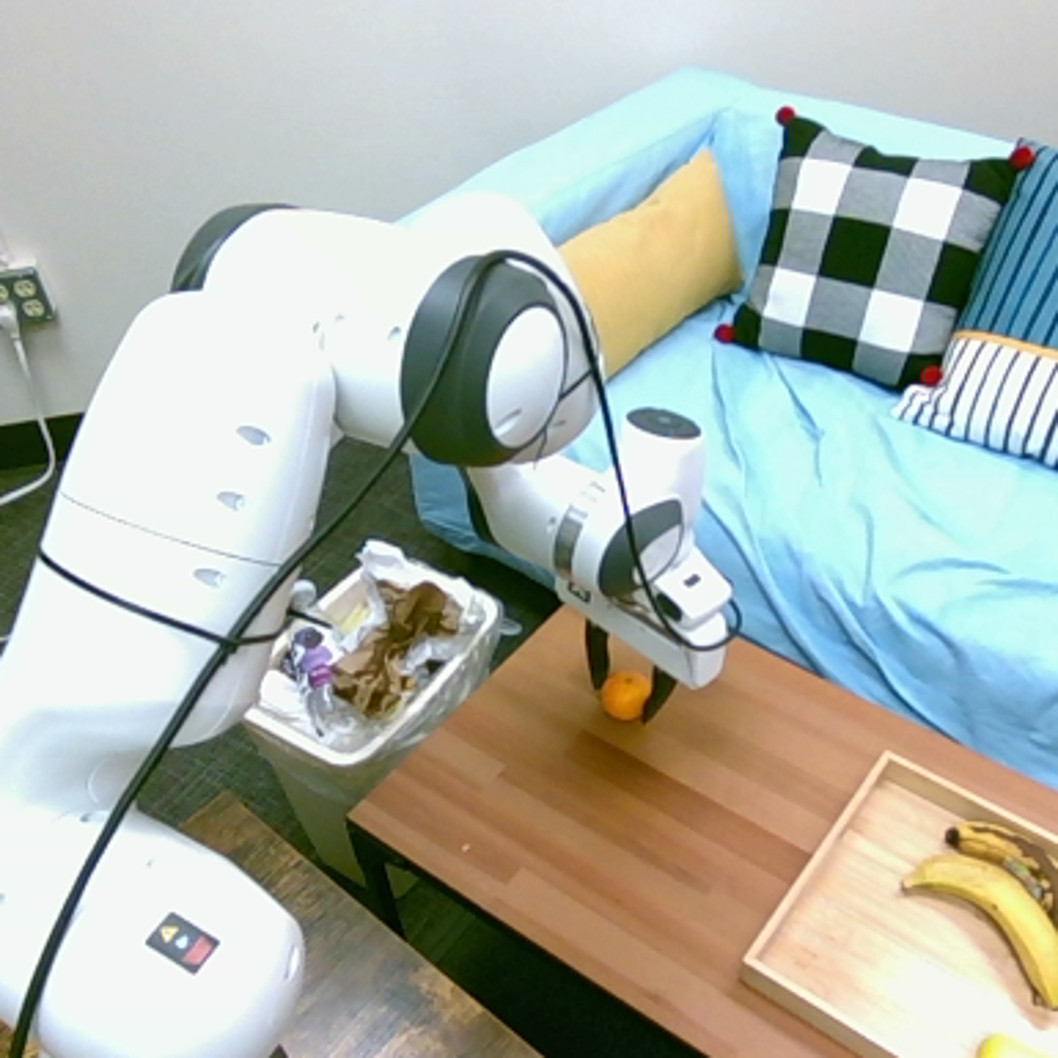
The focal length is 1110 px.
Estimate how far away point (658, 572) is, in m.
0.948
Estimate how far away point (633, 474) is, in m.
0.939
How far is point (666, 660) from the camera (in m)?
1.100
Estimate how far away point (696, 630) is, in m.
1.045
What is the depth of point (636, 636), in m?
1.114
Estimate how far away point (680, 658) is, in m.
1.083
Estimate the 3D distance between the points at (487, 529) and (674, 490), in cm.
16.4
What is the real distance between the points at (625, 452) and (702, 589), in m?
0.163
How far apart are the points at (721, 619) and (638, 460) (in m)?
0.198
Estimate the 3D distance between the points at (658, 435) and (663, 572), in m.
0.117
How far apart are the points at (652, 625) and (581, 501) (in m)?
0.201
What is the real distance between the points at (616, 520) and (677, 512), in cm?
6.2
